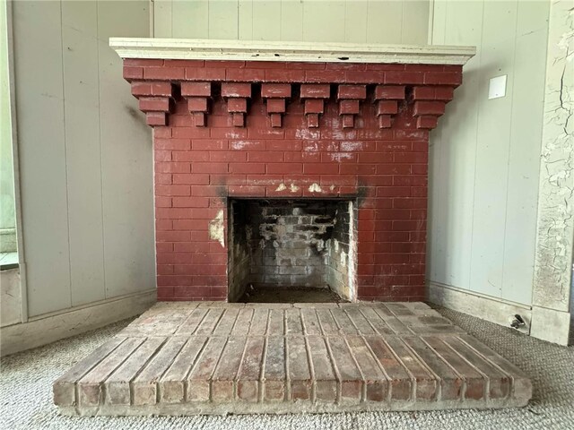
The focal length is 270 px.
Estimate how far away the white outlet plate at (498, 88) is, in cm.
203.9
